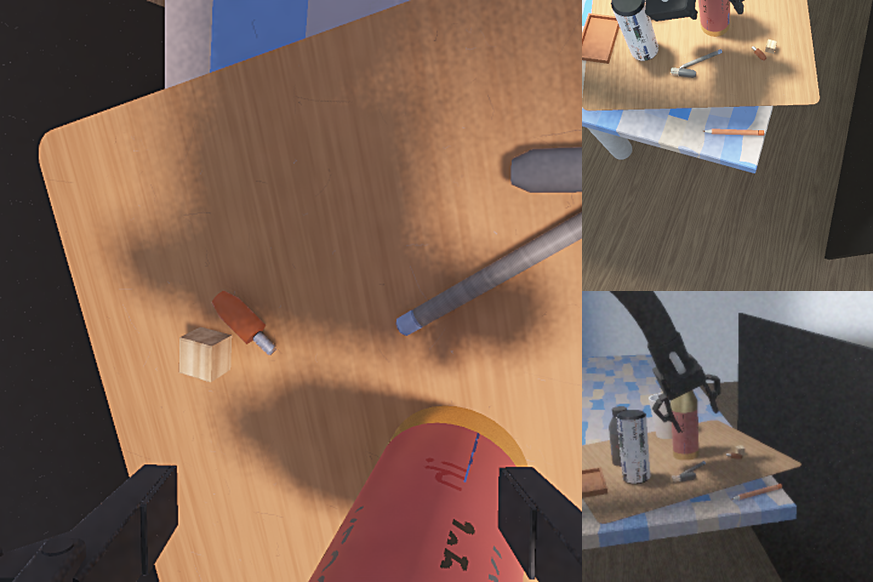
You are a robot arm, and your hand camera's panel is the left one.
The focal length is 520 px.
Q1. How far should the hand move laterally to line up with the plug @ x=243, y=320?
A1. left by 4.0 cm

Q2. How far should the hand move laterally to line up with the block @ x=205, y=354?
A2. left by 5.8 cm

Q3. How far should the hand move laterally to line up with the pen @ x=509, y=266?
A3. right by 5.9 cm

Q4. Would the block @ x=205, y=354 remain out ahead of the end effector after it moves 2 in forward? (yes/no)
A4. yes

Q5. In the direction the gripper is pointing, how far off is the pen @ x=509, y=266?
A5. 5.8 cm

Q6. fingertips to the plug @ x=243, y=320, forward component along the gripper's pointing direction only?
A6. 10.0 cm

